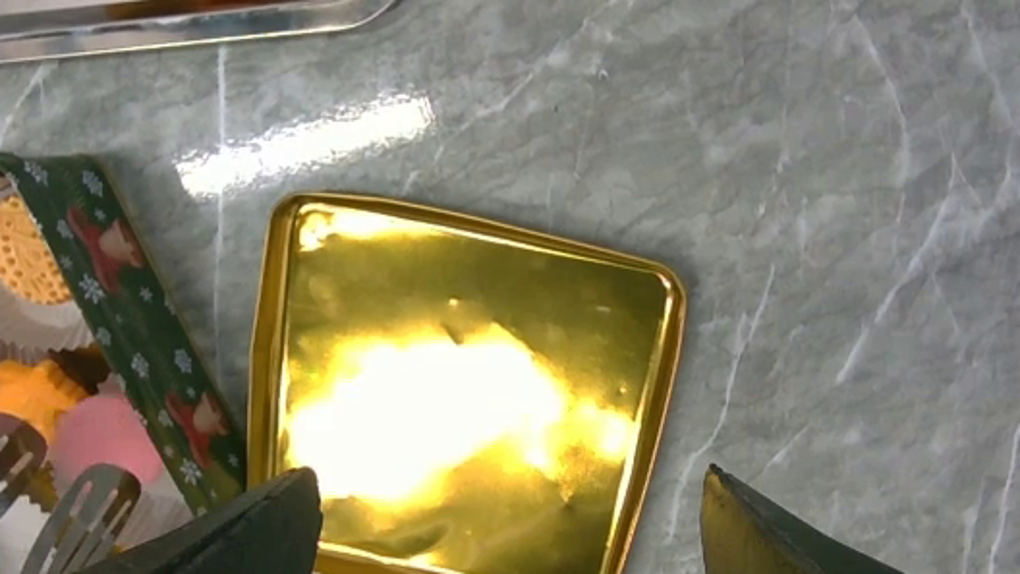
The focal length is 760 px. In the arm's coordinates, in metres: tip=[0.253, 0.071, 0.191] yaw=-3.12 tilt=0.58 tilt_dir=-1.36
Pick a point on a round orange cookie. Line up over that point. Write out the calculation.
Round orange cookie: pixel (18, 254)
Going straight down, the gripper lands at: (576, 311)
Gap right in the image ~ -0.239 m
Gap up in the image ~ 0.023 m
Image right, in the arm's axes = (cos(yaw), sin(yaw)) = (cos(-3.12), sin(-3.12)) = (-1.000, -0.022)
Image up, in the arm's axes = (-sin(yaw), cos(yaw)) = (0.022, -1.000)
Move = gap right * image right + gap up * image up = -0.239 * (-1.000, -0.022) + 0.023 * (0.022, -1.000) = (0.240, -0.018) m
New position = tip + move = (0.253, 0.071) + (0.240, -0.018) = (0.493, 0.053) m
Distance to move = sqrt(0.240**2 + (-0.018)**2) = 0.241 m
Lined up to begin with (within 0.02 m)? 0.241 >= 0.02, so no
